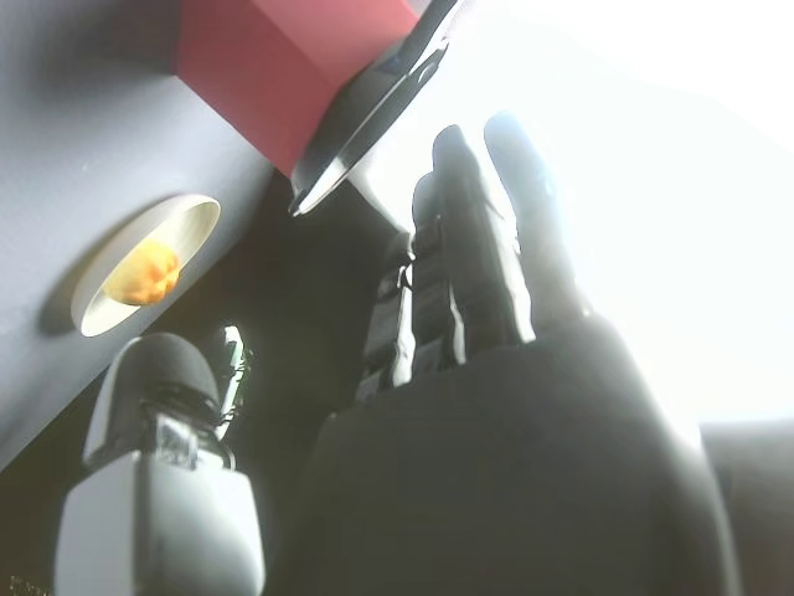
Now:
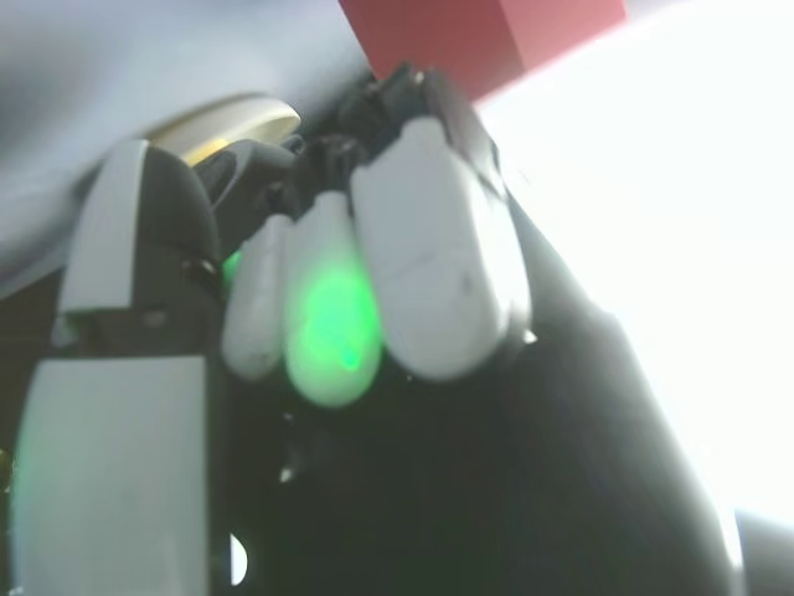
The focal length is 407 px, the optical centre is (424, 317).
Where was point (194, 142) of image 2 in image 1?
[127, 247]
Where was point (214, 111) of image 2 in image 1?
[138, 217]
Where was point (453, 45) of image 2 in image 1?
[282, 86]
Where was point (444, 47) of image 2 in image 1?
[278, 90]
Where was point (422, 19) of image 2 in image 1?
[254, 76]
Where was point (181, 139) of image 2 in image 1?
[116, 249]
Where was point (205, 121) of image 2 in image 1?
[133, 227]
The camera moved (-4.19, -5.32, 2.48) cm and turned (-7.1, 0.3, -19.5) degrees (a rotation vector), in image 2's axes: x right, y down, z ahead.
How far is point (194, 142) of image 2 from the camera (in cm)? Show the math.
Same point in image 1: (127, 247)
Lens distortion: small
With the camera's turn undone = (127, 247) rotated by (7.1, -0.3, 19.5) degrees = (161, 92)
Shift in y = 92 - 142 = -50 px
Pixels from centre = 92 - 317 = -225 px
Depth = (focal length * move down - pixels from centre * move ahead) / shift = (407 * (-5.32) - (-225) * 2.48) / (-50) = (-2165.24 - (-558)) / (-50) = -1607.24 / (-50) = 32.1 cm
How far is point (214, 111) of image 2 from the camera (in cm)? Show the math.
Same point in image 1: (138, 217)
Lens distortion: small
With the camera's turn undone = (138, 217) rotated by (7.1, -0.3, 19.5) degrees = (181, 65)
Shift in y = 65 - 111 = -46 px
Pixels from centre = 65 - 317 = -252 px
Depth = (focal length * move down - pixels from centre * move ahead) / shift = (407 * (-5.32) - (-252) * 2.48) / (-46) = (-2165.24 - (-624.96)) / (-46) = -1540.28 / (-46) = 33.5 cm
